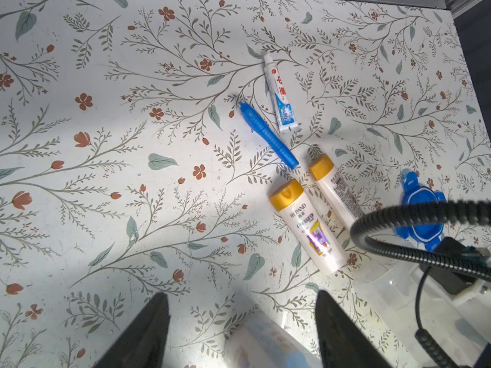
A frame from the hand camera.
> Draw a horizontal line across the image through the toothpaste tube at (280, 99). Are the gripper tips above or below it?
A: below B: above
A
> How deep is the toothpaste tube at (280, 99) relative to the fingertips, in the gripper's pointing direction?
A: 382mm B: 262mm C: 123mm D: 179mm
B
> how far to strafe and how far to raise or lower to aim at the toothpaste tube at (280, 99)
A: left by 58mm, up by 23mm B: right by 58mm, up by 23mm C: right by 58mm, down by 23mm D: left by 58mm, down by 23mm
B
